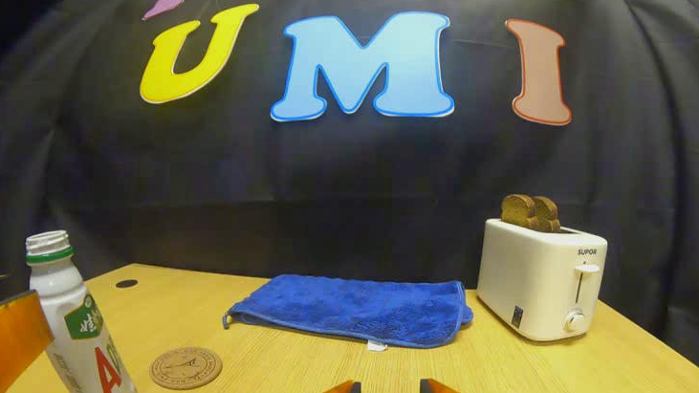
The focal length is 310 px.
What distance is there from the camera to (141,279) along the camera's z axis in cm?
60.8

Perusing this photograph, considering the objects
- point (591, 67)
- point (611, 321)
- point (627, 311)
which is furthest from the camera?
point (591, 67)

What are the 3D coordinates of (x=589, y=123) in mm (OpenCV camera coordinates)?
(534, -228, 528)

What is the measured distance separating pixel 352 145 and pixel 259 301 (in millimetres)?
359

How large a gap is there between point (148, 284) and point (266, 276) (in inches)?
11.84

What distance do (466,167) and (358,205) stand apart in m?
0.226

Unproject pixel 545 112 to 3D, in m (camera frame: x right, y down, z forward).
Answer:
(0.411, -0.233, 0.545)

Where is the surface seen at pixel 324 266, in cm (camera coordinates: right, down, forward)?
(-5.2, 15.8, 59.8)

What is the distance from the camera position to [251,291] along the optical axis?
0.546 m

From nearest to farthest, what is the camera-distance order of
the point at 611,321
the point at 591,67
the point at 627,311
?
1. the point at 611,321
2. the point at 627,311
3. the point at 591,67

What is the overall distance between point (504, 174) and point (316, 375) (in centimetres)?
52.5

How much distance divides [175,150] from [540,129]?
802 mm

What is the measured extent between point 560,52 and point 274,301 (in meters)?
0.885

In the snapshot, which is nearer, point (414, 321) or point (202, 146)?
point (414, 321)

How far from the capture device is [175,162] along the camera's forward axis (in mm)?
623

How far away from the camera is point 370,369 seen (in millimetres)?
287

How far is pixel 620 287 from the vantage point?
1.515ft

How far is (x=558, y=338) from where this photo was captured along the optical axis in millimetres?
292

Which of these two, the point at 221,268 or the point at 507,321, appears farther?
the point at 221,268

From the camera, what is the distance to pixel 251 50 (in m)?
0.592

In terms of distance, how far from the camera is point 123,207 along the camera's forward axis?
2.108ft

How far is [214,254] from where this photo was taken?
2.071ft
